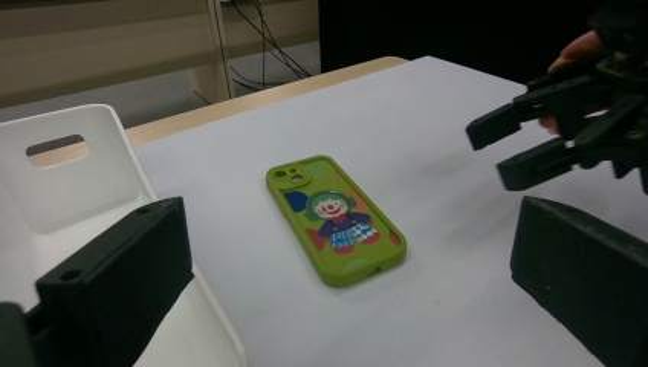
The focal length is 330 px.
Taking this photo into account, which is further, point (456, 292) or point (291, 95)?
point (291, 95)

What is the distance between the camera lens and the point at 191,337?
20.8 centimetres

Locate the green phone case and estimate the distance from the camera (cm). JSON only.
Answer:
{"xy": [336, 219], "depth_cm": 28.2}

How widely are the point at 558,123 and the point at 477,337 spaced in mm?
168

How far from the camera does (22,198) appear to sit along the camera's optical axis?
0.263 meters

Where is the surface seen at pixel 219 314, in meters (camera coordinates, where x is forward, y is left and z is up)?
(0.121, 0.038, -0.048)

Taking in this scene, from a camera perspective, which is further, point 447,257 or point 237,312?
point 447,257

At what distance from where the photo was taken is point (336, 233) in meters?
0.269

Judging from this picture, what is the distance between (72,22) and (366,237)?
64.35 inches

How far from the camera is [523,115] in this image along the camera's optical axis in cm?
25.6

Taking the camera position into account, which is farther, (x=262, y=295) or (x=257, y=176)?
(x=257, y=176)

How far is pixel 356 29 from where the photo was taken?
56.59 inches

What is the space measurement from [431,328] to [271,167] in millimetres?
222

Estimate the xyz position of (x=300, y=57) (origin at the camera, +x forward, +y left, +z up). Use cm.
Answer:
(234.7, 15.5, 89.5)

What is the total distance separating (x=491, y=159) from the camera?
0.382 meters

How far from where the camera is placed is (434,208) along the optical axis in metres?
0.311

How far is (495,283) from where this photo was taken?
243mm

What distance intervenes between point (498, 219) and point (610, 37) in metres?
0.157
